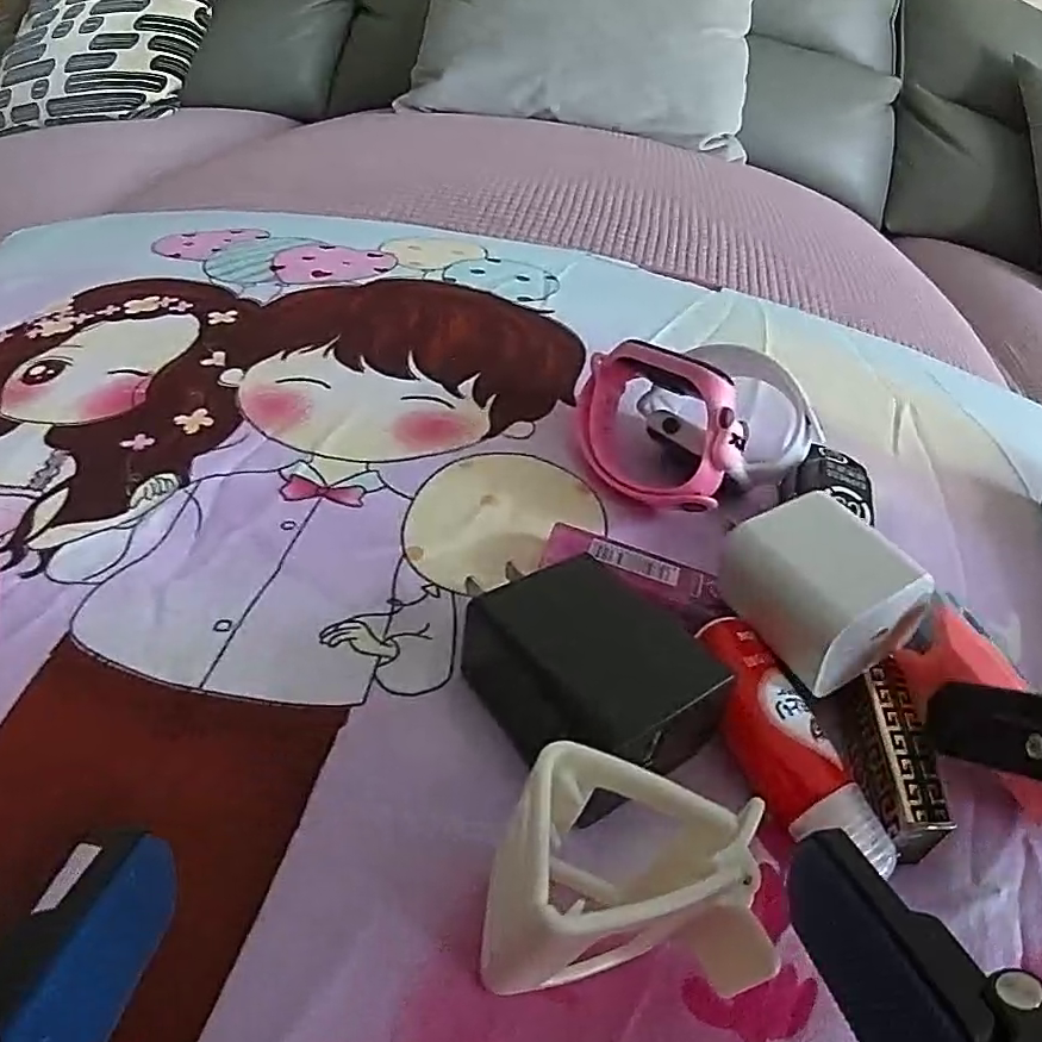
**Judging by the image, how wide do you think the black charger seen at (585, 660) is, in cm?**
approx. 4.7 cm

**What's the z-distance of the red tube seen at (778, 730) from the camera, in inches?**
approx. 6.1 in

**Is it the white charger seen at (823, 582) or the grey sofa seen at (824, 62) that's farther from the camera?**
the grey sofa

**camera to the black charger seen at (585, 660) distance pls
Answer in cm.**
approx. 15.3 cm

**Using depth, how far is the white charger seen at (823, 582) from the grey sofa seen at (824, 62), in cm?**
approx. 101.4 cm

